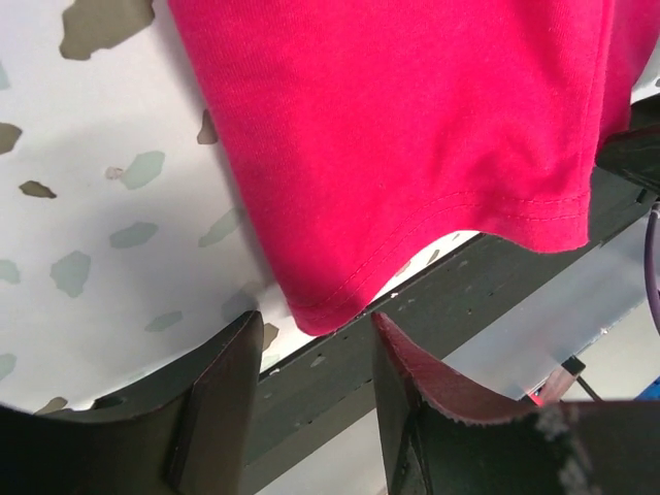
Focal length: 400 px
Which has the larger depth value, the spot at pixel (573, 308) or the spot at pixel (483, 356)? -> spot at pixel (573, 308)
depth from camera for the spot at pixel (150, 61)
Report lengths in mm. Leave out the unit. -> 80
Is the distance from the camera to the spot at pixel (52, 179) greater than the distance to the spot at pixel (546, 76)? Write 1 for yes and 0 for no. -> 0
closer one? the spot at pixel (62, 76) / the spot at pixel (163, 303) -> spot at pixel (62, 76)
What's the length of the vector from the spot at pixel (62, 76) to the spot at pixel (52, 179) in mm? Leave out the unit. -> 22
